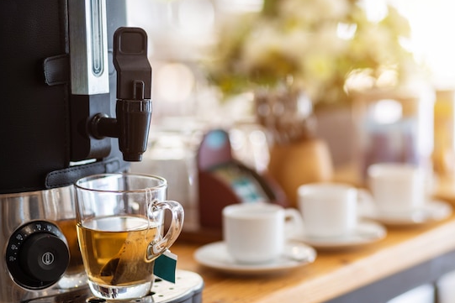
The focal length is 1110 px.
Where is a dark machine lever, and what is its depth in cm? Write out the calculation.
Position in the image: (129, 96)
Edges: (125, 159), (134, 28)
Size in the image = √((134 - 125)² + (159 - 28)²) = 131 px
Actual size ≈ 11.7 cm
Depth = focal length · actual size / size in the image = 1110 · 11.7 / 131 = 99.1 cm
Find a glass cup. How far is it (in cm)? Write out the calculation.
Position in the image: (124, 231)
Edges: (118, 298), (129, 174)
Size in the image = √((129 - 118)² + (298 - 174)²) = 124 px
Actual size ≈ 11.3 cm
Depth = focal length · actual size / size in the image = 1110 · 11.3 / 124 = 101.2 cm
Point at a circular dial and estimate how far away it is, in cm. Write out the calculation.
Position in the image: (37, 254)
Edges: (29, 288), (44, 221)
Size in the image = √((44 - 29)² + (288 - 221)²) = 69 px
Actual size ≈ 6.2 cm
Depth = focal length · actual size / size in the image = 1110 · 6.2 / 69 = 99.7 cm
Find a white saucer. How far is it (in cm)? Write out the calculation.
Position in the image: (232, 266)
Edges: (194, 258), (315, 258)
Size in the image = 315 - 194 = 121 px
Actual size ≈ 13.2 cm
Depth = focal length · actual size / size in the image = 1110 · 13.2 / 121 = 121.1 cm
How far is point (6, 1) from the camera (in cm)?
97.5
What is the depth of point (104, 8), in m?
1.027
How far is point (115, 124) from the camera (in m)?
1.000
